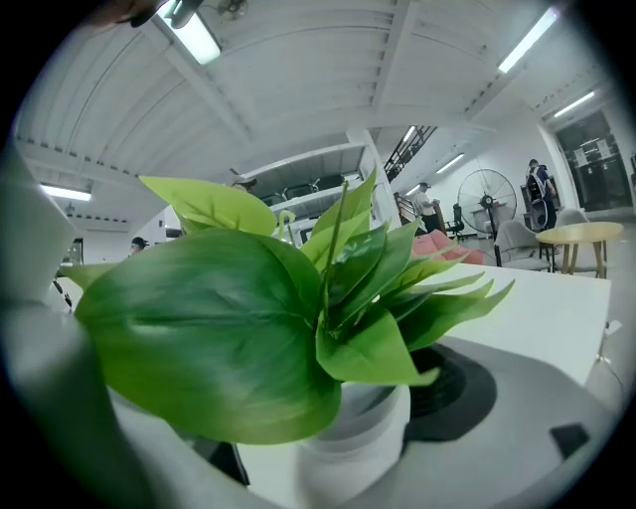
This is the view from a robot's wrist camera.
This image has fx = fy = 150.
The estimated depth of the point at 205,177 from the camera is 2.13m.
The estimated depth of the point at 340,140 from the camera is 2.16m.
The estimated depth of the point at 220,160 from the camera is 1.96m.
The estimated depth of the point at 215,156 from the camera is 1.85m.
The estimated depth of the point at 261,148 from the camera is 2.03m.
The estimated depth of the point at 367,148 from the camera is 1.35m.
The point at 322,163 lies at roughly 1.49m from the camera.
